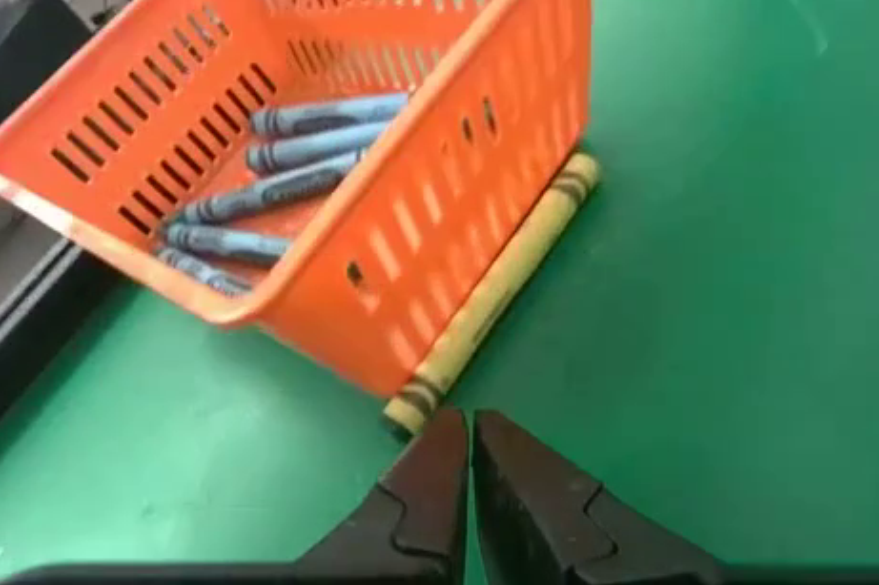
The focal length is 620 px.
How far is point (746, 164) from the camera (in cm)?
13.4
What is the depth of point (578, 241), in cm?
14.2
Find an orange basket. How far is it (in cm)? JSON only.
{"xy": [126, 140], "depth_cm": 19.9}
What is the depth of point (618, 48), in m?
0.174
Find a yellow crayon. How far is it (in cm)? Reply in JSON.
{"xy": [414, 404], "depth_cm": 12.7}
